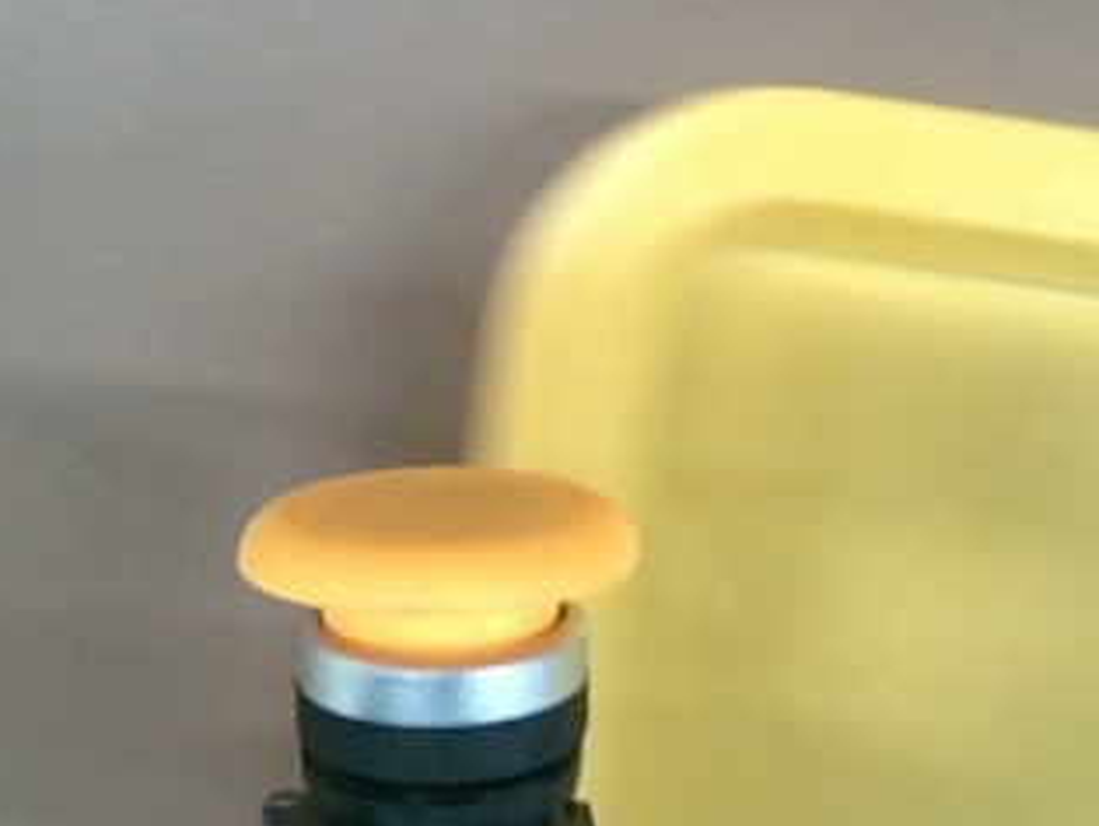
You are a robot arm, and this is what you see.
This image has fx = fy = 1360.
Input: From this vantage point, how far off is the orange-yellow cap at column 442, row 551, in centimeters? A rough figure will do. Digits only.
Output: 13
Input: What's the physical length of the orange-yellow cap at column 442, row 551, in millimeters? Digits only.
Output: 40
